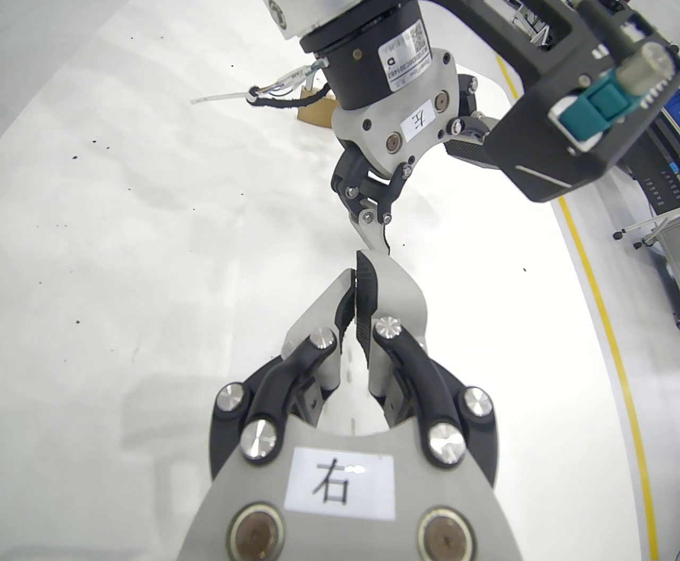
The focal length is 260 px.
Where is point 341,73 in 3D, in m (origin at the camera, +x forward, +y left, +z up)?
(0.124, 0.002, 0.098)

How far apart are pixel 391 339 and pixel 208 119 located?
27.1 centimetres

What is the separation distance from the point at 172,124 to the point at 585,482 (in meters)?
0.490

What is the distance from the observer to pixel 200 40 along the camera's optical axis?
28.3 cm

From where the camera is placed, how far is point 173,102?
0.763ft

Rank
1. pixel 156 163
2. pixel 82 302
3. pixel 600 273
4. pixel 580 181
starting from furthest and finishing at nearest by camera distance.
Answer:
pixel 600 273, pixel 156 163, pixel 82 302, pixel 580 181

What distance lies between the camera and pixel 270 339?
0.169 meters

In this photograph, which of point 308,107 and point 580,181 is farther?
point 308,107

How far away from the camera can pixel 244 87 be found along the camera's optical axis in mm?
268

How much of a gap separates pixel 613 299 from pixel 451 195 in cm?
210.1

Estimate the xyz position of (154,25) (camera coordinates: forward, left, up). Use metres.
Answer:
(0.274, 0.235, 0.294)

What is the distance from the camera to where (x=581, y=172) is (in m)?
0.082

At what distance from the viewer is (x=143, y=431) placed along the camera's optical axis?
0.130 m

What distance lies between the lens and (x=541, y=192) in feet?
0.318

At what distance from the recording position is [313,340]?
8.1cm

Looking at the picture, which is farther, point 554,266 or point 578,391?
point 554,266

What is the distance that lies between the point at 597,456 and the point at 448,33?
11.774 ft
